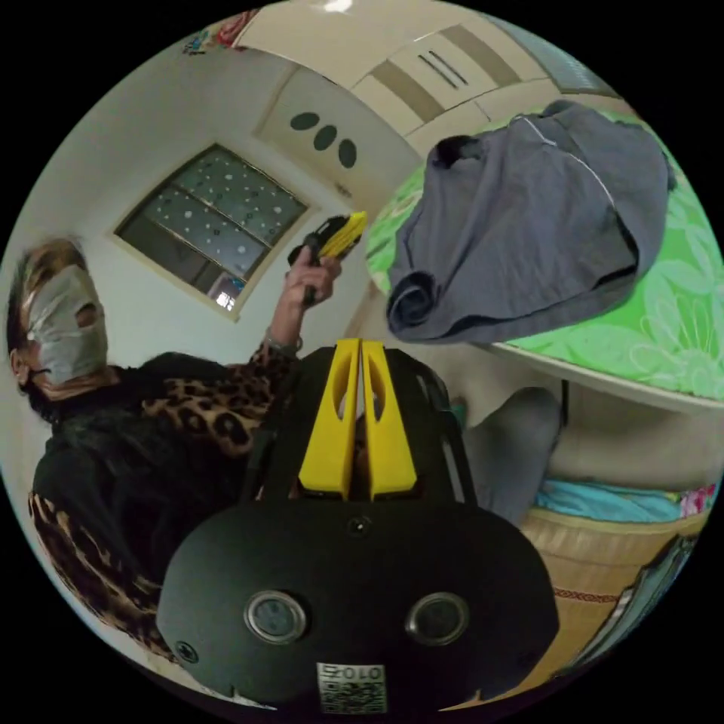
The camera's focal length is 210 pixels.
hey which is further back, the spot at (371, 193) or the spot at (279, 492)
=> The spot at (371, 193)
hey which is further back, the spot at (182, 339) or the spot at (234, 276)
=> The spot at (234, 276)
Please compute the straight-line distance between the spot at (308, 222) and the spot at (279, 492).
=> 8.5 ft
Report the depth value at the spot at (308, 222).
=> 6.4 ft
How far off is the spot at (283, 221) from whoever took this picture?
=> 6.0 ft
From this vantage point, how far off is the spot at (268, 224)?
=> 5.8 ft
